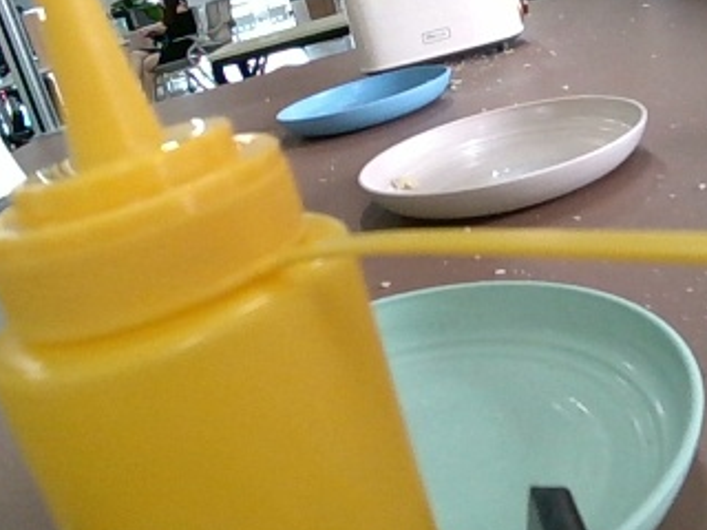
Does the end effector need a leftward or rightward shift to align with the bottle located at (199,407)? Left!
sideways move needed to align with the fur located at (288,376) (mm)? I'd need a view that shows the fur, and this one doesn't.
